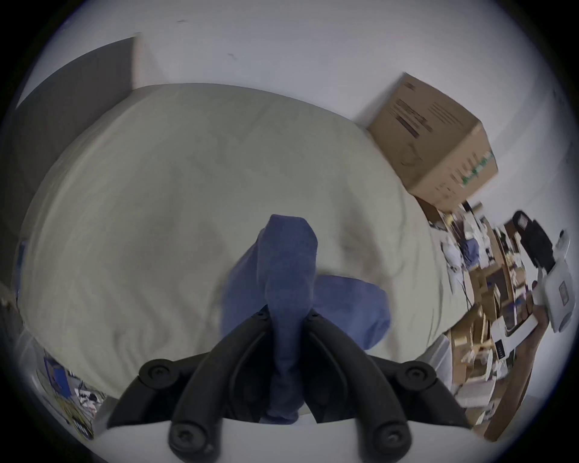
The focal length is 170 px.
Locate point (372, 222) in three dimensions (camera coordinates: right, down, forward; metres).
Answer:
(0.223, -0.027, 0.426)

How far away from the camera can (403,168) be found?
0.679 metres

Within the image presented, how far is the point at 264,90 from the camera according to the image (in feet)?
2.356

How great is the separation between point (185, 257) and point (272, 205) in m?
0.189

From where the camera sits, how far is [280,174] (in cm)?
39.2

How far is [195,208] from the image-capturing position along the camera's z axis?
0.911 ft

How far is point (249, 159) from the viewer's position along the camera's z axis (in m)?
0.383

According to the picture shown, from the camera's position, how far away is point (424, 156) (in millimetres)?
559

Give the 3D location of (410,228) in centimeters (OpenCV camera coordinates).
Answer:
(41.6, -1.5, 49.7)

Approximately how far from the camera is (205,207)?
28.6cm

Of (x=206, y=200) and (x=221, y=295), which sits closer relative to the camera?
(x=221, y=295)

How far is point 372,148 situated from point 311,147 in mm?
448

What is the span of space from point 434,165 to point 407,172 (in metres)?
0.153

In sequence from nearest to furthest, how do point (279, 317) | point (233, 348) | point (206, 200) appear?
point (233, 348) < point (279, 317) < point (206, 200)

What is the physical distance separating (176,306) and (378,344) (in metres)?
0.364

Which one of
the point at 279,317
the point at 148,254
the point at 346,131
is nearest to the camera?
the point at 279,317

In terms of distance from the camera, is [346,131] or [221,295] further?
[346,131]

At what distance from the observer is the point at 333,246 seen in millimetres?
340

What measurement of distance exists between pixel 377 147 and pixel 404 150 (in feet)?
0.560

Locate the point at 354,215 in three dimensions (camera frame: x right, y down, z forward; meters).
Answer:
(0.162, -0.043, 0.411)

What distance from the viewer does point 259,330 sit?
78 mm

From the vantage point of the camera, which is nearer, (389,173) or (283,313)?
(283,313)

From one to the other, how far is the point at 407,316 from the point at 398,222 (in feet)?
0.953
